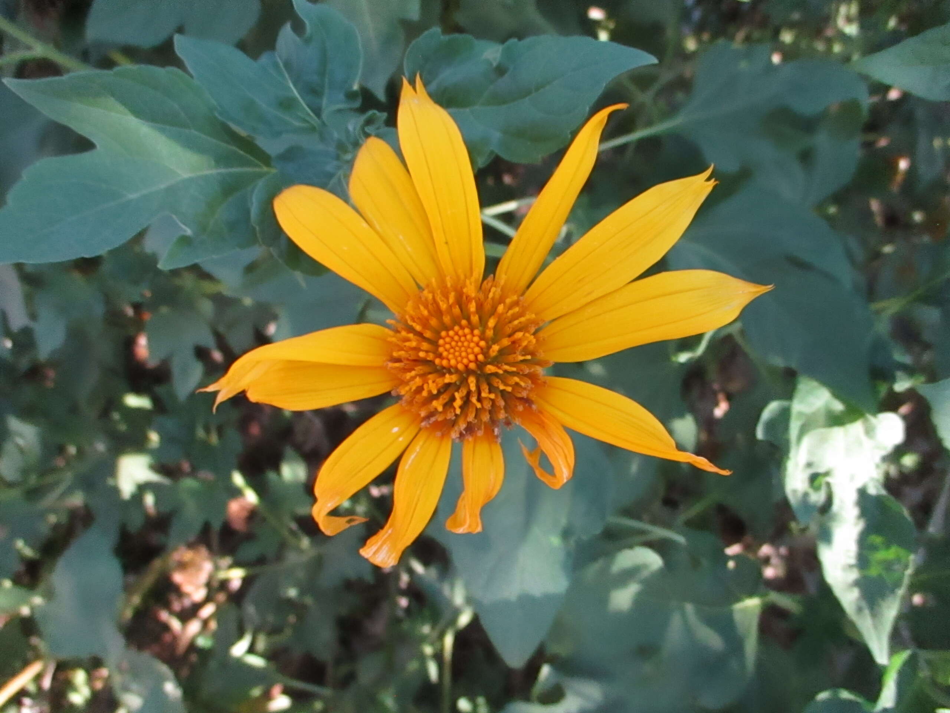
Q: What's the range from the camera to the dark green leaf located at (518, 87) in centimeters?
A: 19.4
Q: What would a ruler say the green leaf located at (850, 507) is, lengthwise in centimeters?
A: 6.6
Q: What's the grasp width for the green stem located at (641, 133) in centimeters?
A: 0.2
